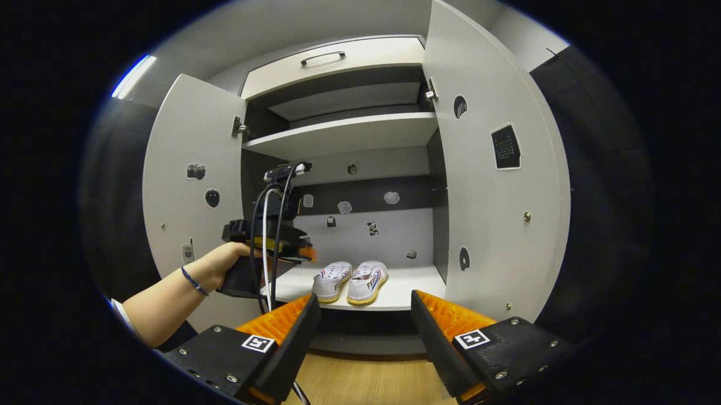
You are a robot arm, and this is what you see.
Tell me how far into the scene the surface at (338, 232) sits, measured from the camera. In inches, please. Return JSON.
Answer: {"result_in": 26.5}
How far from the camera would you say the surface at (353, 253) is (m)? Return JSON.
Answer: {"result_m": 0.669}
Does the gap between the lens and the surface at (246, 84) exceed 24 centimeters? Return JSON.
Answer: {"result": true}
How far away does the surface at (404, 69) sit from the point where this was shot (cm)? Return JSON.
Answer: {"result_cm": 35.0}
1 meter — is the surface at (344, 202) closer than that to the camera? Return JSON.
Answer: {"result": true}
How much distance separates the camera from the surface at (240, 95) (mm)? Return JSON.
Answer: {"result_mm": 401}
